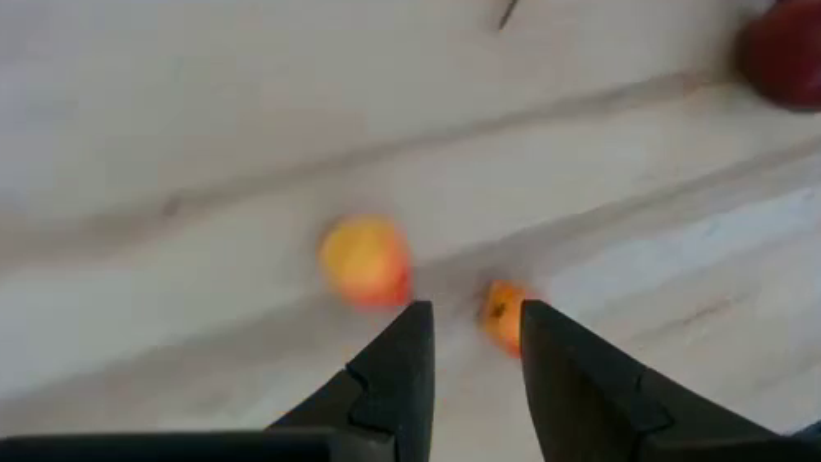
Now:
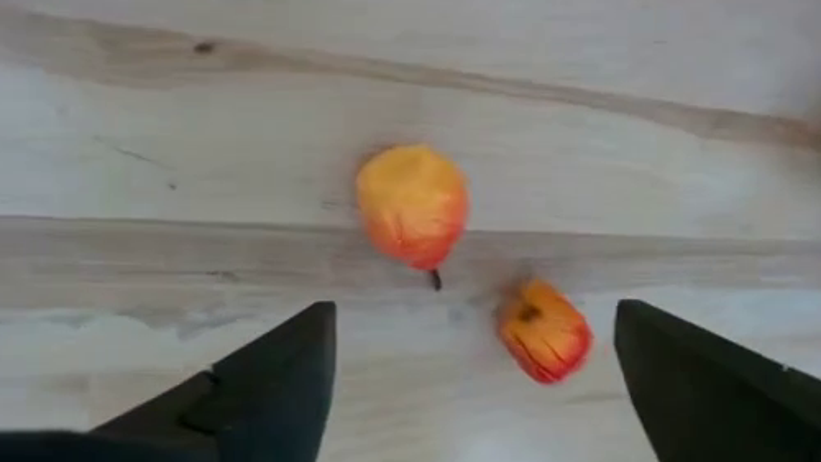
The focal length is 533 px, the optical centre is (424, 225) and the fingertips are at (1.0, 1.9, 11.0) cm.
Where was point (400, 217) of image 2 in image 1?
[356, 278]
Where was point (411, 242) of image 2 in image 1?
[372, 293]
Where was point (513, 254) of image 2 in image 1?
[474, 265]
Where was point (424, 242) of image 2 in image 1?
[384, 290]
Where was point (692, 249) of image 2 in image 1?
[630, 207]
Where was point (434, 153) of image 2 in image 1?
[371, 219]
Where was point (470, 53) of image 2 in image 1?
[375, 130]
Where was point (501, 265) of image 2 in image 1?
[468, 277]
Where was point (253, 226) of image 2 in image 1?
[253, 315]
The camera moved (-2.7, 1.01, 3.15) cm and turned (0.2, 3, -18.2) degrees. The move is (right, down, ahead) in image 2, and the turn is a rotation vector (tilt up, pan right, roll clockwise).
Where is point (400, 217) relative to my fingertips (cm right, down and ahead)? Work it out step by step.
Same point in image 1: (356, 278)
Lens distortion: small
Without the rotation = (356, 278) rotated by (-0.2, -3, 18.2) degrees = (314, 252)
Disparity in x = 314 - 400 = -86 px
Pixels from centre = 314 - 424 = -110 px
Depth = (focal length * move right - pixels from centre * move ahead) / disparity = (533 * (-2.7) - (-110) * 3.15) / (-86) = (-1439.1 - (-346.5)) / (-86) = -1092.6 / (-86) = 12.7 cm
Right of the camera = (x - centre x) * depth / focal length = (400 - 424) * 12.7 / 533 = -0.6 cm
Down from the camera = (y - centre y) * depth / focal length = (217 - 225) * 12.7 / 533 = -0.2 cm
Offset = (right, down, depth) - fingertips = (-0.6, -0.2, 12.7) - (1.0, 1.9, 11.0) = (-1.6, -2.1, 1.7) cm
Would the fingertips close on that exact spot? no
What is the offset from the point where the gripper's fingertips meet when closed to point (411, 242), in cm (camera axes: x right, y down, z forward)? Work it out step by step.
Same point in image 1: (372, 293)
Lens distortion: small
Without the rotation = (372, 293) rotated by (-0.2, -3, 18.2) degrees = (325, 271)
Disparity in x = 325 - 411 = -86 px
Pixels from centre = 325 - 424 = -99 px
Depth = (focal length * move right - pixels from centre * move ahead) / disparity = (533 * (-2.7) - (-99) * 3.15) / (-86) = (-1439.1 - (-311.85)) / (-86) = -1127.25 / (-86) = 13.1 cm
Right of the camera = (x - centre x) * depth / focal length = (411 - 424) * 13.1 / 533 = -0.3 cm
Down from the camera = (y - centre y) * depth / focal length = (242 - 225) * 13.1 / 533 = 0.4 cm
Offset = (right, down, depth) - fingertips = (-0.3, 0.4, 13.1) - (1.0, 1.9, 11.0) = (-1.3, -1.5, 2.1) cm
Would the fingertips close on that exact spot? no
